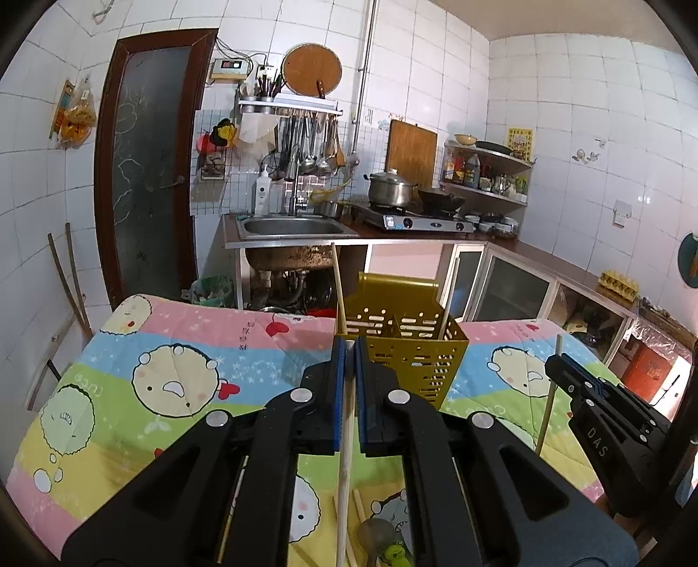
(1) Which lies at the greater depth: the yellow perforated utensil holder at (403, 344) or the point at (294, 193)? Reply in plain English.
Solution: Between the yellow perforated utensil holder at (403, 344) and the point at (294, 193), the one lying at greater depth is the point at (294, 193).
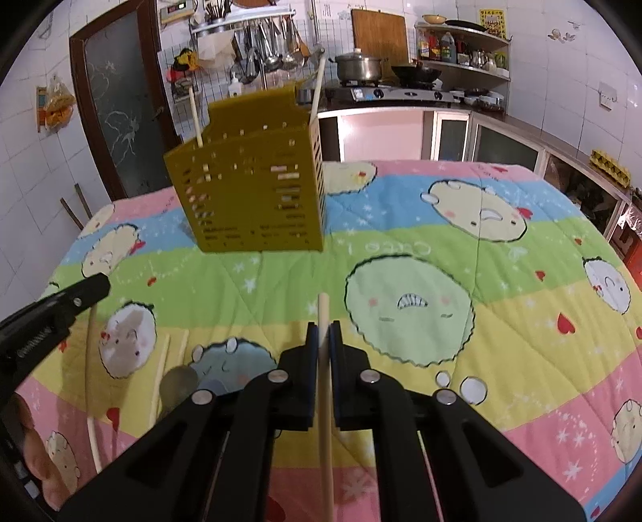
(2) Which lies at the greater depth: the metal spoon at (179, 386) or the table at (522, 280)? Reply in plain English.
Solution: Between the metal spoon at (179, 386) and the table at (522, 280), the one lying at greater depth is the table.
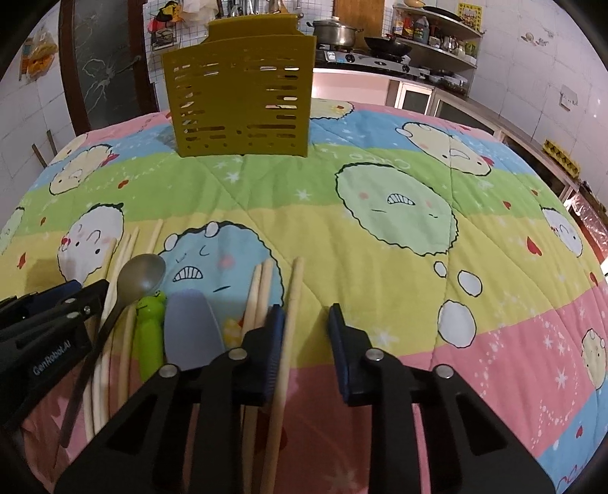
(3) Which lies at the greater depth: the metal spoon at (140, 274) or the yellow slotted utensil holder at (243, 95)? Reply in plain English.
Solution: Between the metal spoon at (140, 274) and the yellow slotted utensil holder at (243, 95), the one lying at greater depth is the yellow slotted utensil holder.
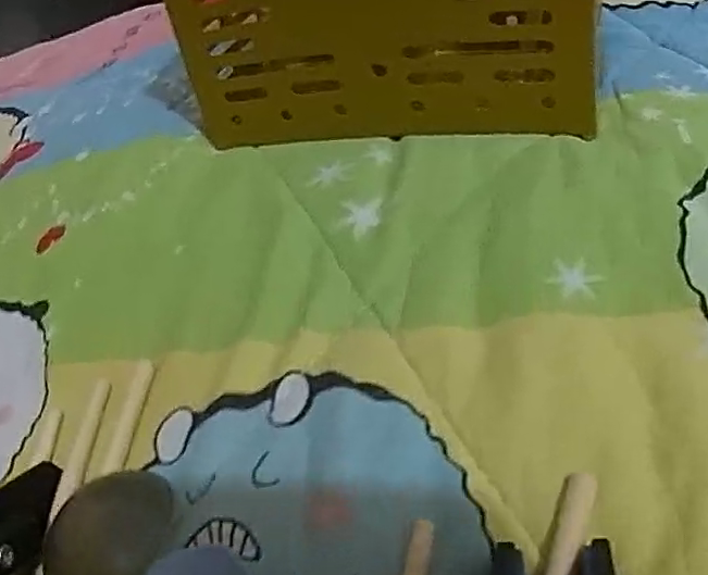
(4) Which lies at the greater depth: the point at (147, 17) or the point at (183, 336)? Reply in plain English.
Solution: Between the point at (147, 17) and the point at (183, 336), the one lying at greater depth is the point at (147, 17).
